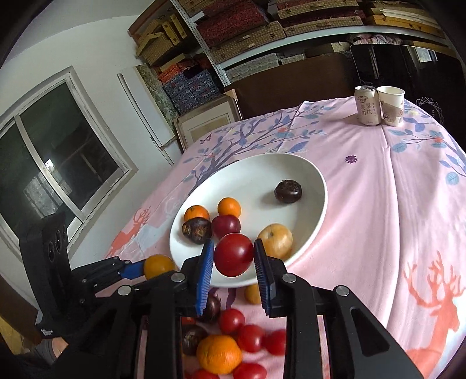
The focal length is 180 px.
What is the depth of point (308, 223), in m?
0.205
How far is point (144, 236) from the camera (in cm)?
38.5
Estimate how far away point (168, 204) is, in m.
0.438
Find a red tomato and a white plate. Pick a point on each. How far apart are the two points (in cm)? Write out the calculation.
Red tomato: pixel (234, 254), depth ≈ 11.4 cm
White plate: pixel (309, 187), depth ≈ 24.5 cm
Gap in the image plane ≈ 12.1 cm
Depth gap = 24.5 - 11.4 = 13.1 cm
Total distance = √(gap in the image plane² + depth gap²) = √(12.1² + 13.1²) = 17.8 cm
